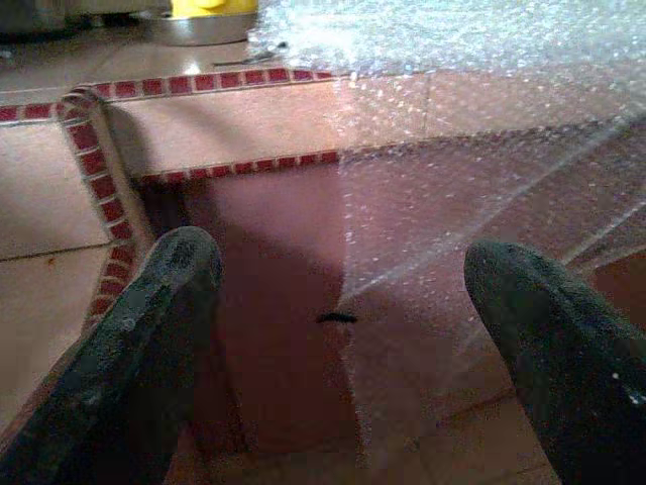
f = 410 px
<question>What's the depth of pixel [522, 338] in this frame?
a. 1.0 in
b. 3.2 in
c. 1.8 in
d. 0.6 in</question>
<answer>b</answer>
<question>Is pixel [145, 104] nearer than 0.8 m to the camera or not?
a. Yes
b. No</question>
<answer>a</answer>
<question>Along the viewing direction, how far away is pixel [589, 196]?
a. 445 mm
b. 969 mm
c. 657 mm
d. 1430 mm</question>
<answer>a</answer>
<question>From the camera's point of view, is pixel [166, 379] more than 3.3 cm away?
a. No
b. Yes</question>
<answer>b</answer>
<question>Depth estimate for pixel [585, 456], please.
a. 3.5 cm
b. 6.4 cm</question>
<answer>b</answer>
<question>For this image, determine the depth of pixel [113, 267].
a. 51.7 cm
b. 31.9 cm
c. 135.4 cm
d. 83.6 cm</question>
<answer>b</answer>
